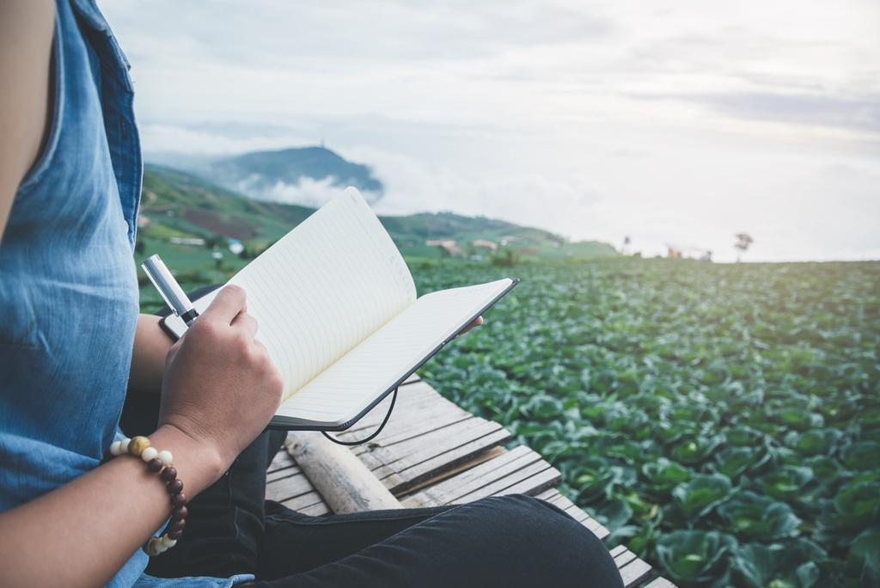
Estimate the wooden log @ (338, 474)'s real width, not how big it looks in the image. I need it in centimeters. 5.7 centimeters
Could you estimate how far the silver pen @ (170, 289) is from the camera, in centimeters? 51.4 centimeters
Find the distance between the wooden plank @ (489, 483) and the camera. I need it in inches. 34.7 inches
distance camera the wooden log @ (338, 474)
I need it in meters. 0.834 meters
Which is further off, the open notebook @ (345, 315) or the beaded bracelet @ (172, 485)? the open notebook
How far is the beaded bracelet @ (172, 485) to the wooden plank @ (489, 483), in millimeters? 529 millimeters
